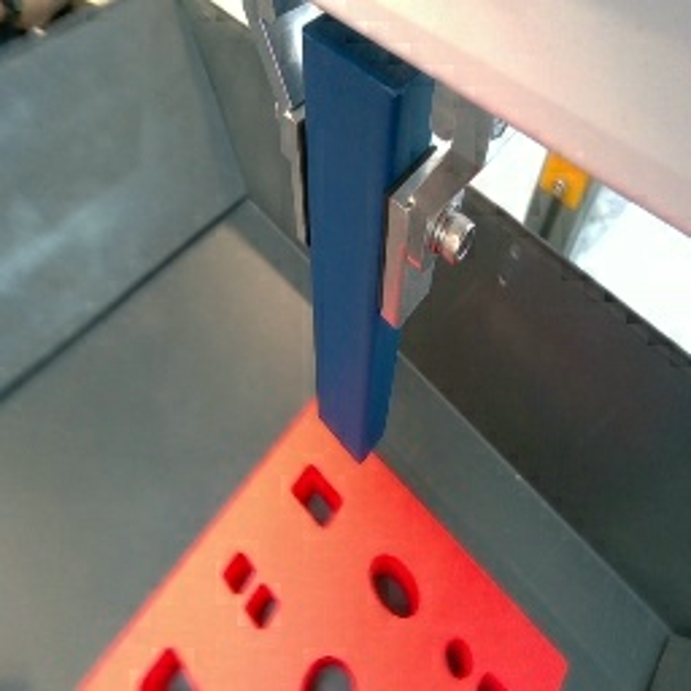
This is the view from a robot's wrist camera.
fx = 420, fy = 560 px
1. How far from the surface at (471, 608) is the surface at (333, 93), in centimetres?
They're about 27.4 centimetres apart.
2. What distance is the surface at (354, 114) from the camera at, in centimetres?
It's 10.4 centimetres away.
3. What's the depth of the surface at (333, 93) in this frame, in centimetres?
It's roughly 10.6 centimetres from the lens.
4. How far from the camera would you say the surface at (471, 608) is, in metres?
Depth: 0.287 metres.
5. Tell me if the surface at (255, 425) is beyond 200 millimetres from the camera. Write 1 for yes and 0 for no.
1
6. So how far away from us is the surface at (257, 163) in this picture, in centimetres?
Roughly 49.8 centimetres from the viewpoint.
